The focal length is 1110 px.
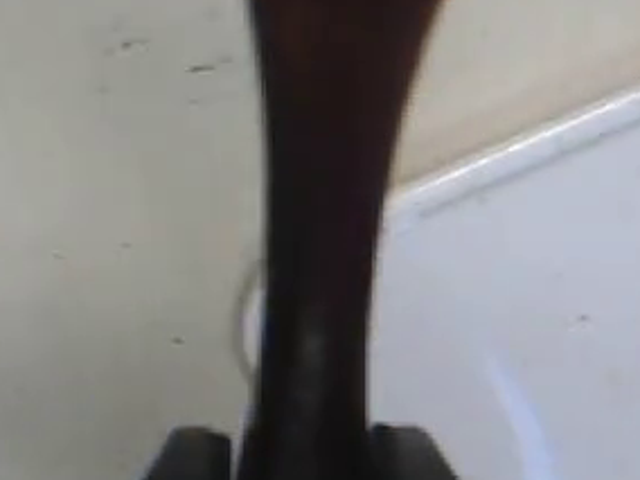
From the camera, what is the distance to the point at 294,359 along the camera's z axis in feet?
0.326

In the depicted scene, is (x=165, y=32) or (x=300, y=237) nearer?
(x=300, y=237)

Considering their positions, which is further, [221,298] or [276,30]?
[221,298]

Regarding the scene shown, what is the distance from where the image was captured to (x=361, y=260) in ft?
0.312

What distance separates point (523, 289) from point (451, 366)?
28 mm

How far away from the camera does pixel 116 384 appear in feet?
0.806

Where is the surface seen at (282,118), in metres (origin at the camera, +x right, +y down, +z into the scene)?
(-0.003, -0.009, 0.086)

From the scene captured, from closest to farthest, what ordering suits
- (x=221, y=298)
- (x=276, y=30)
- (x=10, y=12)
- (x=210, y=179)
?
(x=276, y=30) < (x=10, y=12) < (x=210, y=179) < (x=221, y=298)

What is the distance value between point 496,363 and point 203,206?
0.093 meters

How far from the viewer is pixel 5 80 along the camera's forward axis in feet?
0.612

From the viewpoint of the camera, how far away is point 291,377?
0.330ft

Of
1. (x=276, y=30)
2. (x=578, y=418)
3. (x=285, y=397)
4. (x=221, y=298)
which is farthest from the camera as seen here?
(x=578, y=418)

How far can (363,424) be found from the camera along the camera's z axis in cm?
10.7

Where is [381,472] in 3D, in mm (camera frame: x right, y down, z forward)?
(6, 22, 105)

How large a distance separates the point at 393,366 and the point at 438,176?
0.197 feet

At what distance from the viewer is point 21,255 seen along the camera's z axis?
0.214m

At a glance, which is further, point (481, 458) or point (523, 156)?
point (481, 458)

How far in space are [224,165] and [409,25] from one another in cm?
13.2

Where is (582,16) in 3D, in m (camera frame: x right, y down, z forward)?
(0.049, -0.042, 0.208)

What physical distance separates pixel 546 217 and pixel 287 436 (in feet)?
0.487

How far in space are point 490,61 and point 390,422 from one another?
106mm

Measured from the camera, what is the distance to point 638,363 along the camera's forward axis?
28.6cm

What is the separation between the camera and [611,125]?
0.222m
